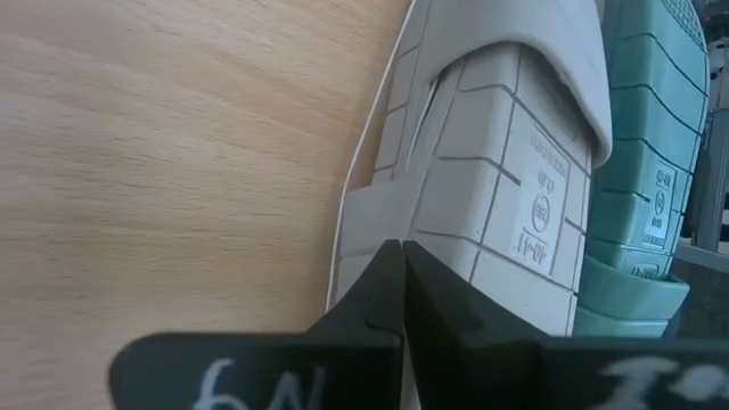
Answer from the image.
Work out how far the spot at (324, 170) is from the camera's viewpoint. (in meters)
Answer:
Depth: 0.151 m.
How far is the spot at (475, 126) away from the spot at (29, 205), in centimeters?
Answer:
approx 13.5 cm
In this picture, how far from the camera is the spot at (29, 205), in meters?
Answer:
The camera is 0.098 m from the spot at (29, 205).
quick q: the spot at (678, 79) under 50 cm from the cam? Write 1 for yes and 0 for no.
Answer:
1
